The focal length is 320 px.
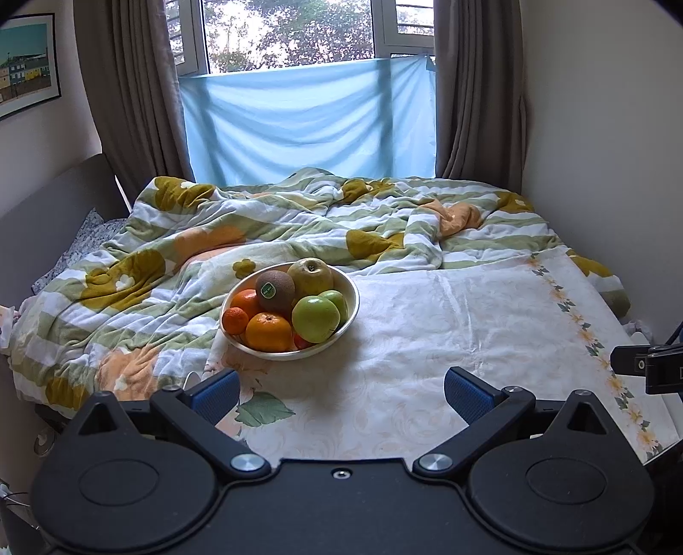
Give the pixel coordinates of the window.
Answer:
[298,35]

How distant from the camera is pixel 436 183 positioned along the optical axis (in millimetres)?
1340

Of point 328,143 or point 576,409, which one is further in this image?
point 328,143

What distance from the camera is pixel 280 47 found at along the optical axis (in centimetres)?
126.0

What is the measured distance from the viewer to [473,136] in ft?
4.430

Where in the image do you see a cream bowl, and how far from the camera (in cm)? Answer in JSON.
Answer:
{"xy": [351, 295], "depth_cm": 45.0}

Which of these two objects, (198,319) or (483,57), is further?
(483,57)

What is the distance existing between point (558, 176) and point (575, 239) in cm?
27.5

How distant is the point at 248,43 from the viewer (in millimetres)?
1232

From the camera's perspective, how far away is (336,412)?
1.088 feet

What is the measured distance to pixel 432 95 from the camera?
140.5 centimetres

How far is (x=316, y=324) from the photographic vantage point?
0.358 metres

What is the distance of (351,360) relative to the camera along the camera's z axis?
15.34 inches

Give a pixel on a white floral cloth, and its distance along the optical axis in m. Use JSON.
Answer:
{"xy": [469, 333], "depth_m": 0.410}

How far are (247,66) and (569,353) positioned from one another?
1703 mm

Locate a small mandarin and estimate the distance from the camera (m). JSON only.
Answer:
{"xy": [234, 320], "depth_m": 0.385}

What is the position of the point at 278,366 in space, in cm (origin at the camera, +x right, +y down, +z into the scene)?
(-8.0, 11.2, 38.8)

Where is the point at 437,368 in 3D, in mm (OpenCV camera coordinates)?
(119, 111, 370)

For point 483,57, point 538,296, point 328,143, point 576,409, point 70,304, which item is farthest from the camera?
point 328,143

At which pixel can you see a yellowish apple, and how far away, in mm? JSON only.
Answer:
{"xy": [310, 275], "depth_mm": 440}

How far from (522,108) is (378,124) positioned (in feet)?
2.415

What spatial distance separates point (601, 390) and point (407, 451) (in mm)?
281

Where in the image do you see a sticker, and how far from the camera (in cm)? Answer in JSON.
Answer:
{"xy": [267, 290], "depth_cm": 39.9}
